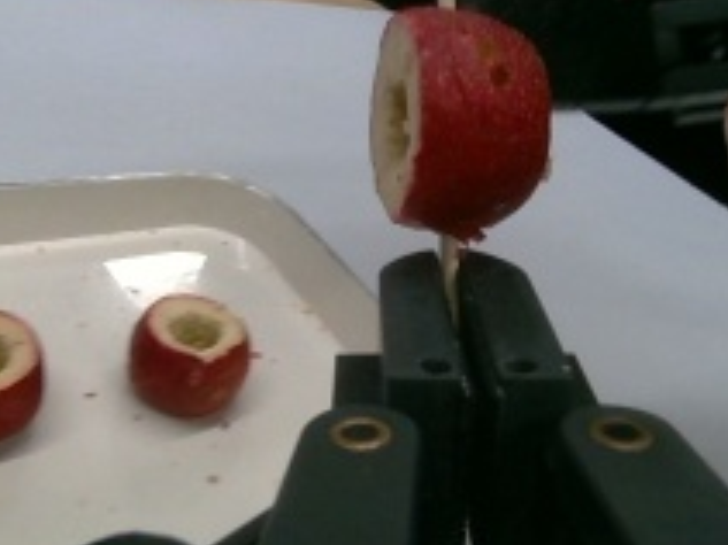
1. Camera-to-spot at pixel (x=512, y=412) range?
In camera coordinates, the spot at pixel (x=512, y=412) has a depth of 74 millimetres.
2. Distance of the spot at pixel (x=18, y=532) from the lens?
The range from the camera to the spot at pixel (x=18, y=532) is 153 millimetres.
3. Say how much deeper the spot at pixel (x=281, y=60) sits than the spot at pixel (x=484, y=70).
The camera's distance to the spot at pixel (x=281, y=60) is greater than its distance to the spot at pixel (x=484, y=70) by 337 millimetres.
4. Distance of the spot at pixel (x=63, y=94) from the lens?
The estimated depth of the spot at pixel (x=63, y=94) from the camera is 309 millimetres.
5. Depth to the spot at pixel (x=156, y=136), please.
Relative to the camera, the spot at pixel (x=156, y=136) sits at a depth of 307 millimetres.
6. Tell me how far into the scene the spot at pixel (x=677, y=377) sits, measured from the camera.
Seen from the camera, the spot at pixel (x=677, y=377) lies at a depth of 287 millimetres.
